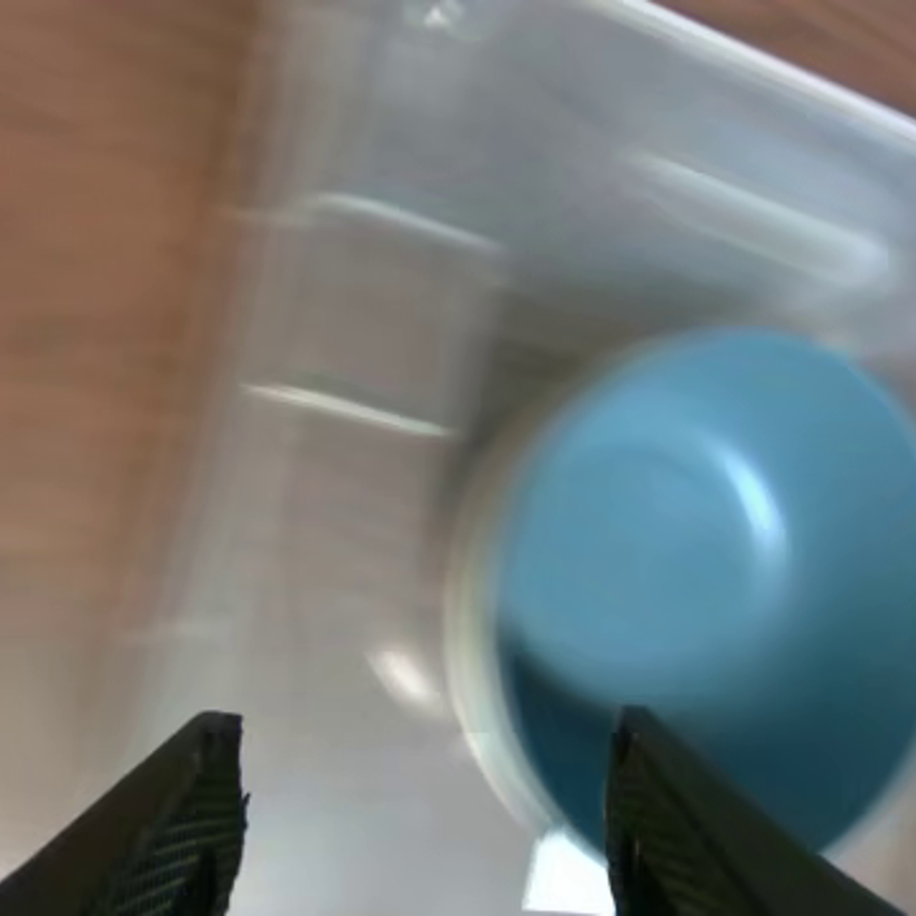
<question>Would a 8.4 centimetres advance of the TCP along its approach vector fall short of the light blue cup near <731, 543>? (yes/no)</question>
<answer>Yes.</answer>
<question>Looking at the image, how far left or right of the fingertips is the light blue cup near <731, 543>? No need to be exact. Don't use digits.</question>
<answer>Right: twelve centimetres.</answer>
